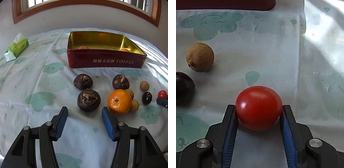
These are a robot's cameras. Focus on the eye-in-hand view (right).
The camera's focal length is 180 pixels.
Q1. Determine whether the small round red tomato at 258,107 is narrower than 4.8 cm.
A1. yes

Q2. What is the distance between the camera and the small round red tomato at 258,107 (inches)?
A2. 4.1 in

